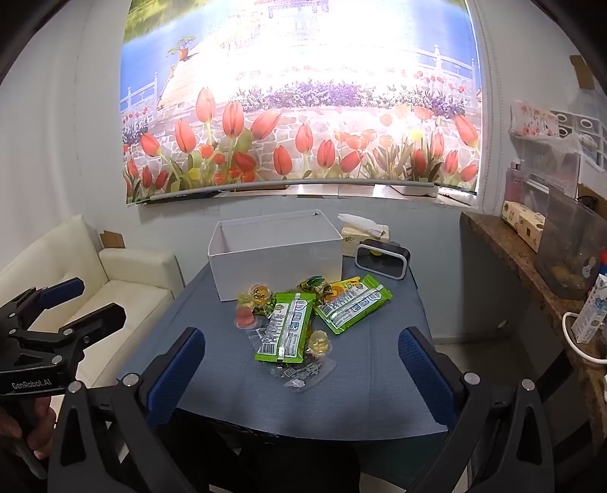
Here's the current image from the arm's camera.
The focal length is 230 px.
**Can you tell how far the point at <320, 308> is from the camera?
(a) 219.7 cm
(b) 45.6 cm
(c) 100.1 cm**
b

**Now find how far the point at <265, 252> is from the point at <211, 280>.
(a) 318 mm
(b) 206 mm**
b

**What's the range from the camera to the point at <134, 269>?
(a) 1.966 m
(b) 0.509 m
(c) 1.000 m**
c

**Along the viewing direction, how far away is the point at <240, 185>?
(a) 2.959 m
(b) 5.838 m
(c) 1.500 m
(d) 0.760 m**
d

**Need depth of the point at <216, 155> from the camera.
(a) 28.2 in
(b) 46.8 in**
a

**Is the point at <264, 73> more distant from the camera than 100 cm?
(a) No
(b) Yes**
a

